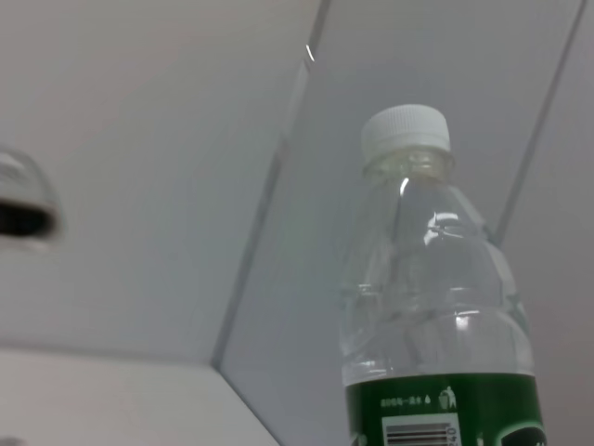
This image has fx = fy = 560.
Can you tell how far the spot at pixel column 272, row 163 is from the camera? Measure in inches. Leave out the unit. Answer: 32.6
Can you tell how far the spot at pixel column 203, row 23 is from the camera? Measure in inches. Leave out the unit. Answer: 28.4
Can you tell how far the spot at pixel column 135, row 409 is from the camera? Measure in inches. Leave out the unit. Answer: 26.7
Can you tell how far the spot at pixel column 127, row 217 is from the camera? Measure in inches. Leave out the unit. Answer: 29.3
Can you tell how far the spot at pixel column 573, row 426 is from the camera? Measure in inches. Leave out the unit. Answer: 16.9
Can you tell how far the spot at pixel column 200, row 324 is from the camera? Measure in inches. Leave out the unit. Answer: 33.1
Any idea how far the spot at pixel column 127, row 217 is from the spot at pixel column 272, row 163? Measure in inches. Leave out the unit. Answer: 8.6
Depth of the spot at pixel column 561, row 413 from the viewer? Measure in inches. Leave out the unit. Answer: 17.2
